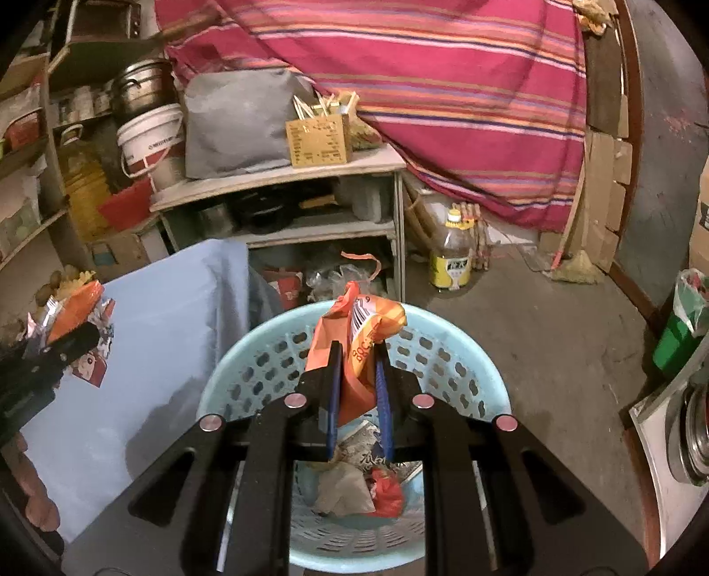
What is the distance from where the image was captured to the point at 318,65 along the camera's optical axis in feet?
2.372

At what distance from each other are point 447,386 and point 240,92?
82.5cm

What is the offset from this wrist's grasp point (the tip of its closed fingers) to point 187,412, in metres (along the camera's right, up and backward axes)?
(-0.157, -0.085, -0.071)

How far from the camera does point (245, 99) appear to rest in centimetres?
58.8

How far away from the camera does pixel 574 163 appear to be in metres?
0.889

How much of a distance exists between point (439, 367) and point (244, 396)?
199mm

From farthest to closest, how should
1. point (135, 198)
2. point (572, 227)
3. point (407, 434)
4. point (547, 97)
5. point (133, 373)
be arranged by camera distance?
1. point (572, 227)
2. point (547, 97)
3. point (135, 198)
4. point (133, 373)
5. point (407, 434)

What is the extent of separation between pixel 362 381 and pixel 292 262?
95.4 centimetres

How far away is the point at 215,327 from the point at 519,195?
1.217 meters

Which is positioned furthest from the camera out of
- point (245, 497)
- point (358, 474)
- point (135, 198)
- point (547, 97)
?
point (547, 97)

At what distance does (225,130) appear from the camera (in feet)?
2.109

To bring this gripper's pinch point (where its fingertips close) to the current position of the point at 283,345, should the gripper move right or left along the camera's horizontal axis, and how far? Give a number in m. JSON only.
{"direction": "left", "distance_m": 0.075}

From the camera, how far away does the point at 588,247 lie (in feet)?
3.303

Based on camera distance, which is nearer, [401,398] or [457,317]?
[401,398]

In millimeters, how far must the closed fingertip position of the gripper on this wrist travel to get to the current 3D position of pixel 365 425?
313

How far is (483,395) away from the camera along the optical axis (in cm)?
20.0

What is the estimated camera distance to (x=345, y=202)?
2.812 ft

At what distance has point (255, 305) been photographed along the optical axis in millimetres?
424

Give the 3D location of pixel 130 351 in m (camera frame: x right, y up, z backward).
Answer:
(-0.302, -0.093, -0.269)

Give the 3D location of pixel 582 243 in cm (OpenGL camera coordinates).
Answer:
(115.2, 19.9, -101.5)

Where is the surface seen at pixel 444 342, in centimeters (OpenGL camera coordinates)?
(8.6, -5.7, -24.8)

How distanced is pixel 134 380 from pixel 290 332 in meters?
0.210

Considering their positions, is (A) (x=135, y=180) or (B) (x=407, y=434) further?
(A) (x=135, y=180)

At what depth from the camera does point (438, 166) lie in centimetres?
96.0

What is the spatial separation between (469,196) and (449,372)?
99.0 cm

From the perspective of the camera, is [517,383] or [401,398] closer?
[401,398]

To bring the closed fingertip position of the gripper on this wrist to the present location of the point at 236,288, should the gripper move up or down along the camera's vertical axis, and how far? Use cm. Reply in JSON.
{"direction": "up", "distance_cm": 2.7}
